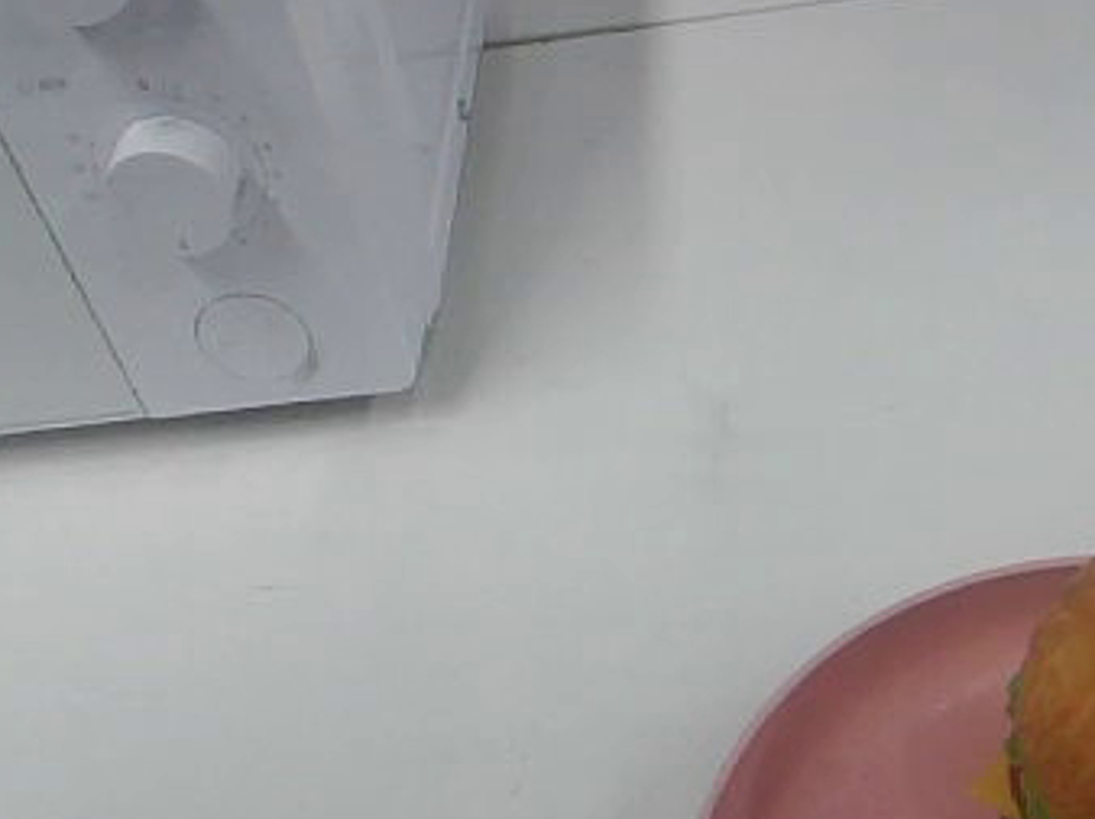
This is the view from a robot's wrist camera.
Width across the round door button located at (251, 335), please.
Options: 6.6 in | 14.5 in | 1.4 in | 3.0 in

1.4 in

Please report the distance between the lens and the microwave.
Options: 42.2 in | 11.9 in | 27.7 in | 18.1 in

18.1 in

Depth to the round door button located at (251, 335), please.
Options: 20.4 in | 53.0 in | 32.9 in

20.4 in

Straight-line distance, the microwave located at (50, 131) to the round door button located at (251, 335)?
Options: 7.0 in | 3.4 in

3.4 in

